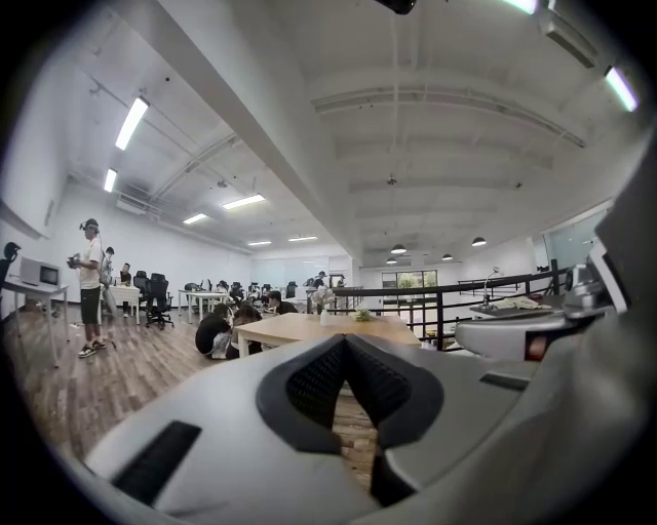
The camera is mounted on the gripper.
I want the one farther from the camera, the point at (301, 267) or the point at (453, 189).
a. the point at (301, 267)
b. the point at (453, 189)

a

depth of the point at (292, 277)
a. 568 cm
b. 269 cm
c. 1203 cm
d. 127 cm

a

How far away does the point at (397, 233) sit from the point where this was shot?
a. 1158 cm
b. 618 cm

b

So how far is the point at (284, 242) from the point at (453, 189)?
a. 1261 cm
b. 601 cm

b

